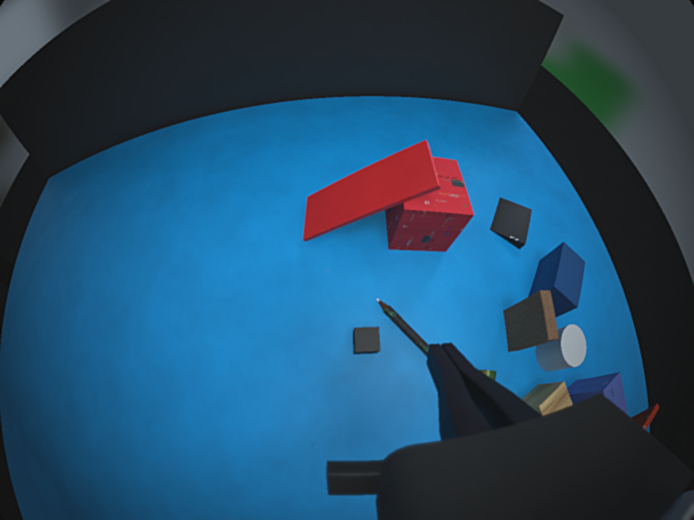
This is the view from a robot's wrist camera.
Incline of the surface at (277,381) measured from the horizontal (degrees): 0 deg
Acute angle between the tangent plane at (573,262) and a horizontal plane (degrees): 0 deg
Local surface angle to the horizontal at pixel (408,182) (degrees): 40 deg
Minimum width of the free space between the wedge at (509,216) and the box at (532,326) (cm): 9 centimetres
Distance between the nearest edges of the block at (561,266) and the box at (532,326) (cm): 3 centimetres
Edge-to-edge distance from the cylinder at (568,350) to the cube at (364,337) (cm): 20 centimetres
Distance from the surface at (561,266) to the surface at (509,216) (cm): 11 centimetres
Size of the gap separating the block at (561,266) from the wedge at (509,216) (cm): 4 centimetres
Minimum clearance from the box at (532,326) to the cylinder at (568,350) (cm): 3 centimetres
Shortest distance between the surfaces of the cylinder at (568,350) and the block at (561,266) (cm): 2 centimetres
